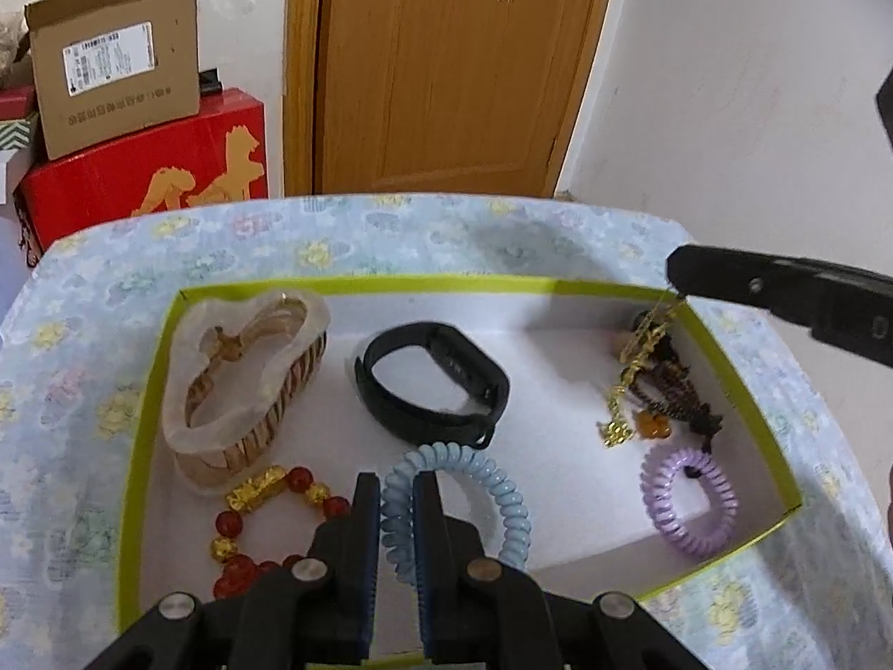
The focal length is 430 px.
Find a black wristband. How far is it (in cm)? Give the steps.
Position in the image: (456, 355)
Edges: (375, 338), (490, 440)
Span in the image = sqrt((490 - 375)^2 + (440 - 338)^2) = 154 px
Real span ≈ 6.7 cm
Depth = focal length * real span / span in the image = 430 * 6.7 / 154 = 18.7 cm
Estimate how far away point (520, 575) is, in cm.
7.6
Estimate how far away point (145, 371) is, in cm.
18.3
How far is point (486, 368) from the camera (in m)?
0.180
